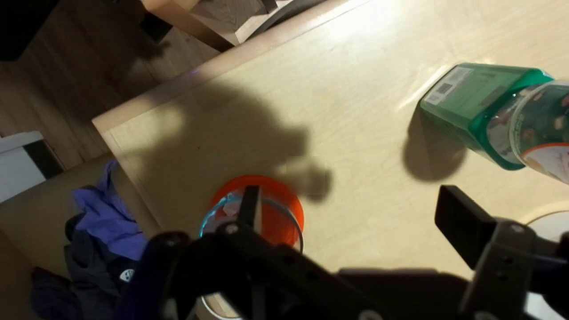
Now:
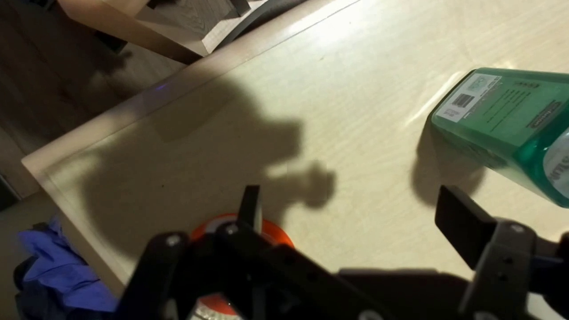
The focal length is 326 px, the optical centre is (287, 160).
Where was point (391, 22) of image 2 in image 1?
[390, 22]
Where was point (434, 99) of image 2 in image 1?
[424, 87]
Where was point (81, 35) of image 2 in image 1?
[126, 26]
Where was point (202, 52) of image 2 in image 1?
[235, 42]
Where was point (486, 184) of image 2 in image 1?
[467, 164]
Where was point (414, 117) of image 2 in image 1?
[407, 101]
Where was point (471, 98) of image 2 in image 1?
[450, 86]
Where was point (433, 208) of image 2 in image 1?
[420, 181]
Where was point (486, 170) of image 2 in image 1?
[467, 150]
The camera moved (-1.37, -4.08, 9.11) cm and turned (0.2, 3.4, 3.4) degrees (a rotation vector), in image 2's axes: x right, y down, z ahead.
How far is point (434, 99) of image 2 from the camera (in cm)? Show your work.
In image 1: (424, 87)
Lens distortion: small
Corrected for the turn = (424, 87) rotated by (-0.2, -3.4, -3.4) degrees = (397, 83)
Parallax in x = 397 − 434 = -37 px
Pixels from centre = 397 − 287 = 110 px
Depth = (focal length × move right − pixels from centre × move ahead) ÷ parallax = (326 × (-1.37) − 110 × 9.11) ÷ (-37) = (-446.62 − 1002.1) ÷ (-37) = -1448.72 ÷ (-37) = 39.2 cm
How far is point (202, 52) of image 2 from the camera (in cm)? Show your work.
In image 1: (235, 42)
Lens distortion: small
Corrected for the turn = (235, 42) rotated by (-0.2, -3.4, -3.4) degrees = (208, 46)
Parallax in x = 208 − 202 = 6 px, too small to triangulate
Depth by eye ≈ 46.1 cm
